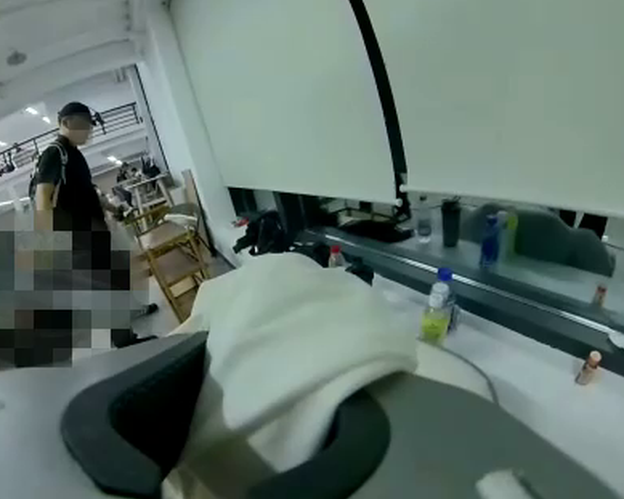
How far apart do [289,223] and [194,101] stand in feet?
4.623

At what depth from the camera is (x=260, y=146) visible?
1219mm

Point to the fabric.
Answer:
(284, 332)

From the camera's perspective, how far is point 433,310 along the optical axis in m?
0.578

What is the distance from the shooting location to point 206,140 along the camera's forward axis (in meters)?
1.840

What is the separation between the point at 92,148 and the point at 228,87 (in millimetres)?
6806

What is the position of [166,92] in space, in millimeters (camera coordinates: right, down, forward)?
(-1265, -1469, 1681)

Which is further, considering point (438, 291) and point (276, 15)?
point (276, 15)

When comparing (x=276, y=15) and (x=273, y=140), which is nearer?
(x=276, y=15)

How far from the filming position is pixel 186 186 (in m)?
2.464

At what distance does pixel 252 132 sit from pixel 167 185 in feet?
8.094

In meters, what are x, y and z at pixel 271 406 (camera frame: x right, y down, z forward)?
(-0.010, 0.047, 0.067)

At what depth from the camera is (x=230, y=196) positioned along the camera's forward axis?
2.109 meters

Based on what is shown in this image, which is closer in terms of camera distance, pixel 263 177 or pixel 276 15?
pixel 276 15

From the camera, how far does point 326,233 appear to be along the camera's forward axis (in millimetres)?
1431

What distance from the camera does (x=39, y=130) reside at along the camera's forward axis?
3.303m

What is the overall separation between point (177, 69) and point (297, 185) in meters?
1.664

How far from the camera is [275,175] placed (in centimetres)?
123.2
